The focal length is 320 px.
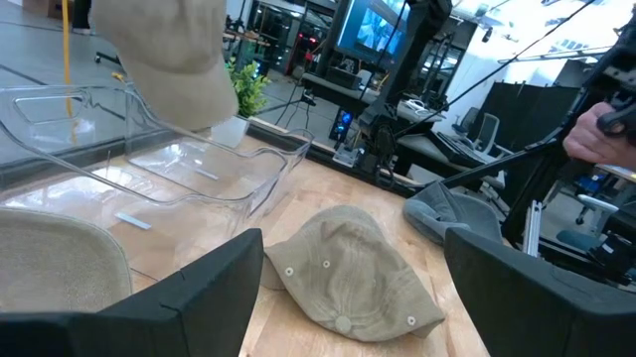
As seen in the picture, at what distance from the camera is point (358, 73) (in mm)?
1356

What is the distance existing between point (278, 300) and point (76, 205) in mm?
240

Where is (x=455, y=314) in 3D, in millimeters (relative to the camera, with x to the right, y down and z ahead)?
(168, 166, 398)

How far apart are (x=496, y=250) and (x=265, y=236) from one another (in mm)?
352

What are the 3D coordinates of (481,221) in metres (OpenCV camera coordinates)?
(0.339, 0.084, 0.675)

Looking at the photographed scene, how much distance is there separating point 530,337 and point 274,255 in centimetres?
26.5

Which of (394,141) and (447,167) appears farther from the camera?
(447,167)

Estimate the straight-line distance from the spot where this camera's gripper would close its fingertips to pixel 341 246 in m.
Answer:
0.21

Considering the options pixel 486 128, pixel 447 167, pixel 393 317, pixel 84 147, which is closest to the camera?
pixel 393 317

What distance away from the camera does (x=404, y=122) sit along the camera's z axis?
3.871 ft

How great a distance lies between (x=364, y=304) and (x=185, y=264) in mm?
185

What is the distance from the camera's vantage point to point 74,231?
22.9 cm

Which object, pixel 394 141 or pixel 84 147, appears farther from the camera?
pixel 394 141

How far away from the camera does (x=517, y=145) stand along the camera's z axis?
4.50 metres

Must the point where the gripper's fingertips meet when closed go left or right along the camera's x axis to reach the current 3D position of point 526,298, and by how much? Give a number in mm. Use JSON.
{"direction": "right", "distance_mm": 34}

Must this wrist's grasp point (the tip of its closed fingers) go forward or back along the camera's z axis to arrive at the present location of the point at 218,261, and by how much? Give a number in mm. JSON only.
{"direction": "back", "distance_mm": 29}

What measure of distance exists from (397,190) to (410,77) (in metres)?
0.25

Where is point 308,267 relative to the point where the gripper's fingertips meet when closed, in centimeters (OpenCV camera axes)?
(-2.2, 6.5, 20.8)

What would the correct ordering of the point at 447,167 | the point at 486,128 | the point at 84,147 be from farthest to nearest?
the point at 486,128, the point at 447,167, the point at 84,147

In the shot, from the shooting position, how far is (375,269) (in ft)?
1.05

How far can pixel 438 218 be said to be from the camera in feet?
1.97

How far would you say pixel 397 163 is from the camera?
1.11 m

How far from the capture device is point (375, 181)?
0.75 m

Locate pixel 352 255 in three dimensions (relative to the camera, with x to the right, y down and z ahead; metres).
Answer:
(0.031, 0.072, 0.318)

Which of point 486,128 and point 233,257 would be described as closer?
point 233,257

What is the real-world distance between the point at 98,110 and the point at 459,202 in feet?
2.15

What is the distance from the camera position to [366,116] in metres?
0.75
